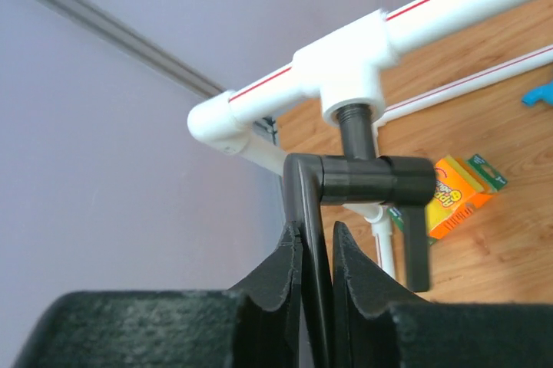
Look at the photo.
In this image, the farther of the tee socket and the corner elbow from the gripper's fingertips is the corner elbow.
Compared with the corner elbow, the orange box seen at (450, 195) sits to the right in the photo.
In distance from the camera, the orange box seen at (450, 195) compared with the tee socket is farther.
